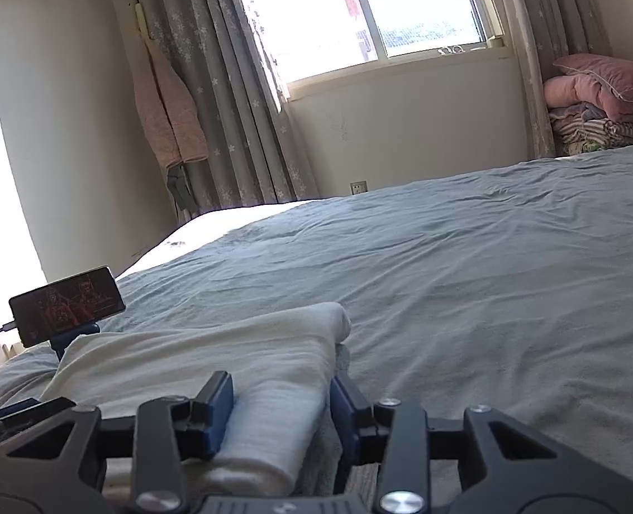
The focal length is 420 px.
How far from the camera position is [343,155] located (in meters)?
2.234

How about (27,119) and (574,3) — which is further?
(574,3)

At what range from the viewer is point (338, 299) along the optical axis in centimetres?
55.2

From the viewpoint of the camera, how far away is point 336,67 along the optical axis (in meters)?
2.198

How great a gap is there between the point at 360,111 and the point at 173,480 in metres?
2.268

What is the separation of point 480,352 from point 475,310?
0.084 metres

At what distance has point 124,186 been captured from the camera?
195.7 centimetres

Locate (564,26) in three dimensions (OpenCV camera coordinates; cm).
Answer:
(139.3, -128.4, 173.1)

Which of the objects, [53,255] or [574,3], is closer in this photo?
[53,255]

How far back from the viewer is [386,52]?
214.9cm

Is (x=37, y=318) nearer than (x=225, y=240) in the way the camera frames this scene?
Yes

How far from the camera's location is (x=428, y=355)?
1.229 feet

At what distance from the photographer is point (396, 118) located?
2135 mm

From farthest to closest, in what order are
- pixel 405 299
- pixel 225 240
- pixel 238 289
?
pixel 225 240 > pixel 238 289 > pixel 405 299

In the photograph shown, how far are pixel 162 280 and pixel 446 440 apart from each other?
0.821 m

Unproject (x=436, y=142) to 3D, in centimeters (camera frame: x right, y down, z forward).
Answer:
(65.4, -62.4, 212.9)

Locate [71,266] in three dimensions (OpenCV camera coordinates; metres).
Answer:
(-0.998, 0.027, 1.494)

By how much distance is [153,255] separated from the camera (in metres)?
1.054

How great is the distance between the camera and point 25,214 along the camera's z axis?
128.1cm

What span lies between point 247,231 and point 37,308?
2.058ft

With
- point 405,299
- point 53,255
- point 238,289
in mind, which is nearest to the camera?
point 405,299

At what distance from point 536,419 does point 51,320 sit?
23.89 inches

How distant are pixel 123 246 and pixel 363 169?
132.1 centimetres
